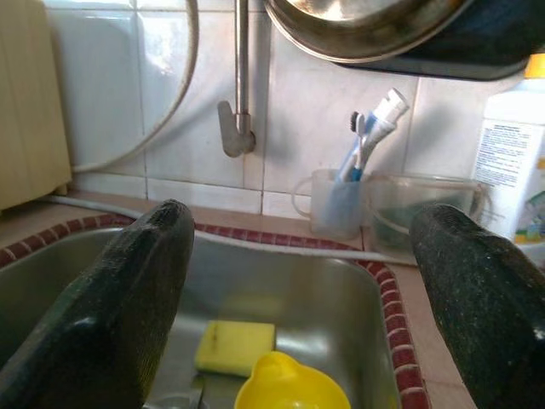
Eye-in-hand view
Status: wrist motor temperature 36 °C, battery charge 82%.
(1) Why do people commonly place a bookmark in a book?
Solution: A bookmark allows a reader to find the page at which they stopped reading.
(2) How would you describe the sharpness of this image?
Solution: Slightly soft and grainy
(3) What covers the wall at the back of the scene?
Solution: The wall is covered with white tiles.
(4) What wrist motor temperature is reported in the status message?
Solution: 36 °C
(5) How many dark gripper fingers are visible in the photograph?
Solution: Two gripper fingers
(6) Tell me the distance from the viewpoint to pixel column 337, row 41. Measure in centimeters. A rough figure will do. Number only.
Solution: 38
